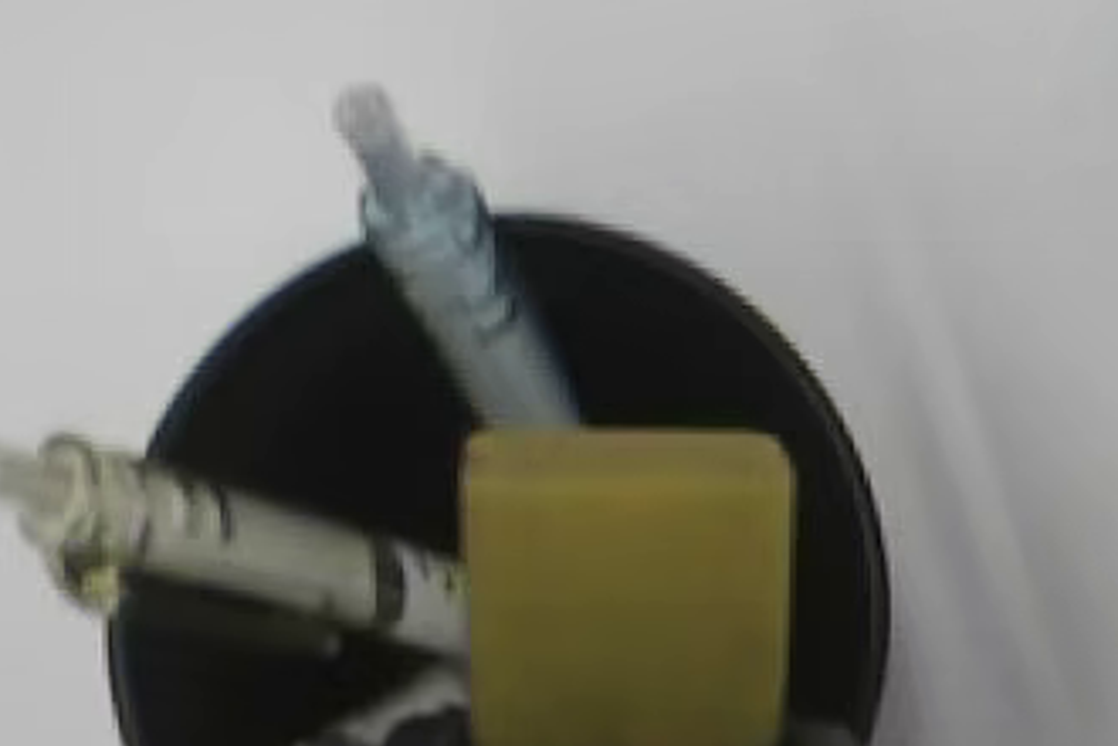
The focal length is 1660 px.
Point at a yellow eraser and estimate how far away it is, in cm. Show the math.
Location: (628, 551)
Edge pixels: (472, 690), (780, 690)
Apparent size = 780 − 472 = 308 px
Real size ≈ 2.1 cm
Distance = focal length × real size / apparent size = 1660 × 2.1 / 308 = 11.3 cm
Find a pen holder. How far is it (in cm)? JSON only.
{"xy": [326, 408], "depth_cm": 19.9}
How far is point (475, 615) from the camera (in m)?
0.11
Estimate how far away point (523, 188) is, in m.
0.29
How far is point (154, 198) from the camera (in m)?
0.29
